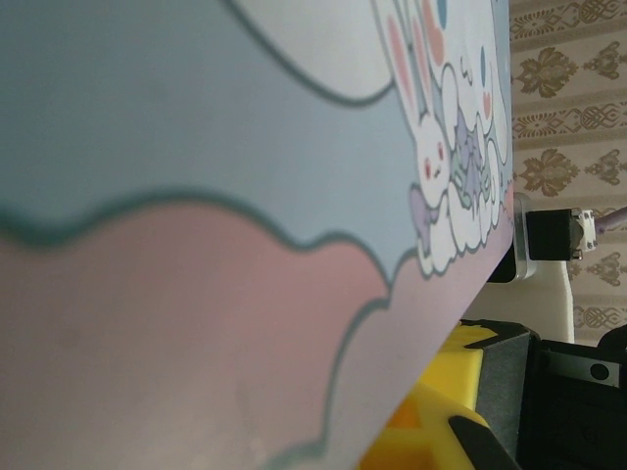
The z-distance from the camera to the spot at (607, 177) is 51.5 cm.
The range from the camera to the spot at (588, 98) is 51.7 cm.
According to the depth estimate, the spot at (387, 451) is 5.7 cm from the camera.
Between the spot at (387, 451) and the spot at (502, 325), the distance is 11.4 cm.
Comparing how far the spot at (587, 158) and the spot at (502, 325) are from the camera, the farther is the spot at (587, 158).
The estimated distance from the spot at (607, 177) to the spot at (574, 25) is 21.3 cm.
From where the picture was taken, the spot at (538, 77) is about 54.1 cm away.
